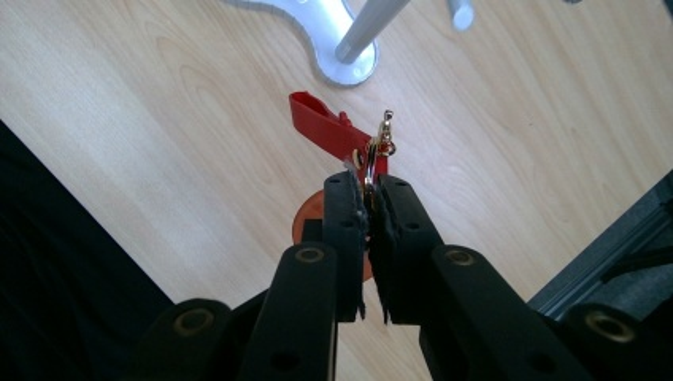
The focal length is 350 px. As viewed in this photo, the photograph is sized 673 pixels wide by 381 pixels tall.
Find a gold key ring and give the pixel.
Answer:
[373,156]

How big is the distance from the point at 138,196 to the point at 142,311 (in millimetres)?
119

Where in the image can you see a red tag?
(327,126)

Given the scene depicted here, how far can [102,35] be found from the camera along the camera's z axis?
0.282 meters

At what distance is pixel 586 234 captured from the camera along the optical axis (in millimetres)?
394

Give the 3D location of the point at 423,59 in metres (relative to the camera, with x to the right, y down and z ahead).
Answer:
(0.085, -0.128, 0.337)

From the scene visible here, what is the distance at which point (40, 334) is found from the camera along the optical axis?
12.37 inches

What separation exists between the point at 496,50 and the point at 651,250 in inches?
56.68

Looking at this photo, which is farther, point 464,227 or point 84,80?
point 464,227

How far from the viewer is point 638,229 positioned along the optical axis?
128.8cm

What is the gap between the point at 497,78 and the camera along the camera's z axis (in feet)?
1.161

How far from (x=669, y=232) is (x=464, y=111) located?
1512 millimetres

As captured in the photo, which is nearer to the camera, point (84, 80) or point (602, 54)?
point (84, 80)

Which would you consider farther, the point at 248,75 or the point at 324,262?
the point at 248,75

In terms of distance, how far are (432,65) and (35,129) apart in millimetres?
352

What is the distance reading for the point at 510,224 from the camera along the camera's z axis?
0.372 metres

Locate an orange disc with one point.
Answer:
(300,224)

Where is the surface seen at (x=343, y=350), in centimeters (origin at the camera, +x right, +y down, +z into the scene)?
(0.8, 16.2, 34.9)

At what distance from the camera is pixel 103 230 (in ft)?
1.033

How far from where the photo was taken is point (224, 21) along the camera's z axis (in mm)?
299
